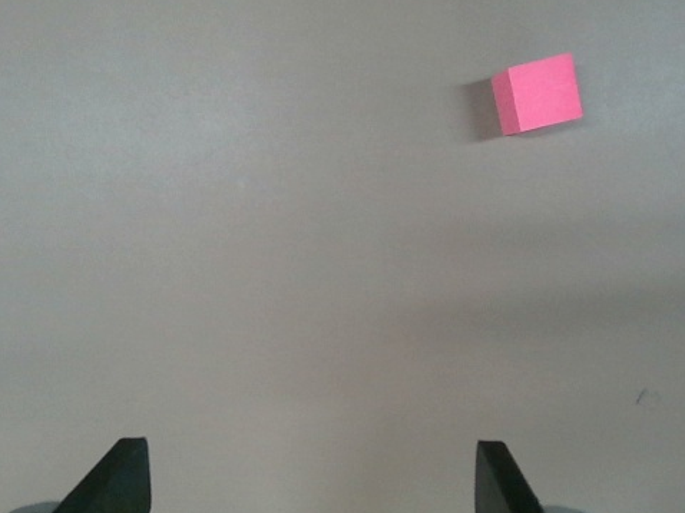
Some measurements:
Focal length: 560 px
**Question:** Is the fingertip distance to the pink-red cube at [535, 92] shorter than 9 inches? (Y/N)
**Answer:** N

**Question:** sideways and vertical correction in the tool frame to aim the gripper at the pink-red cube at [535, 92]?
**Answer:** right: 7.2 inches, up: 7.4 inches

